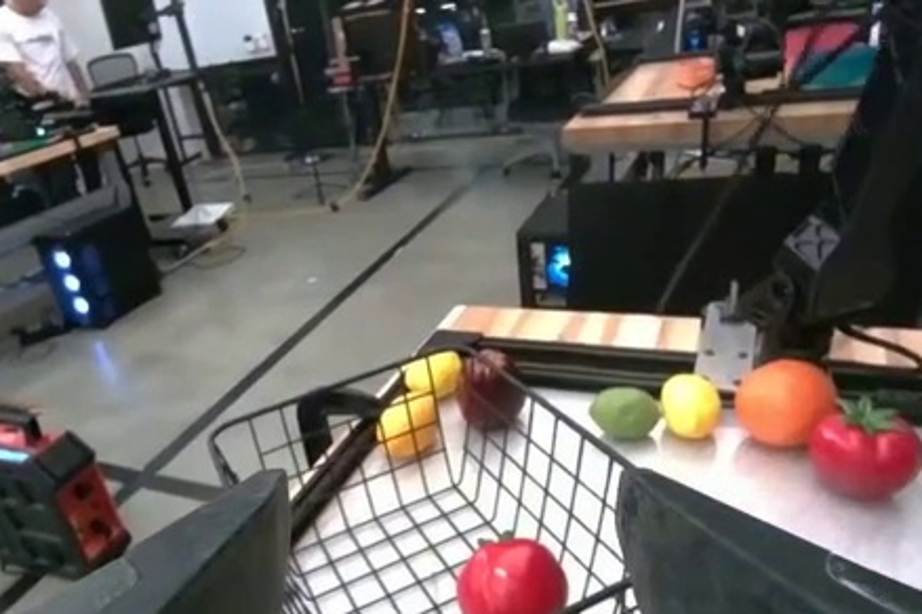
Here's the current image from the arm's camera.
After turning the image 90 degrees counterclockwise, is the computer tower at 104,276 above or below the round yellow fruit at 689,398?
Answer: below
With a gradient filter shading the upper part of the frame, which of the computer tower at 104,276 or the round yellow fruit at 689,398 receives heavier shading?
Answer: the computer tower
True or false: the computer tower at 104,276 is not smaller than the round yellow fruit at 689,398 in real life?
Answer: true
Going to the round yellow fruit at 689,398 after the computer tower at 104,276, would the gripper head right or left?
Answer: right
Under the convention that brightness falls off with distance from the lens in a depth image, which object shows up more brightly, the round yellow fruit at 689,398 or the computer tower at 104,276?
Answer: the round yellow fruit
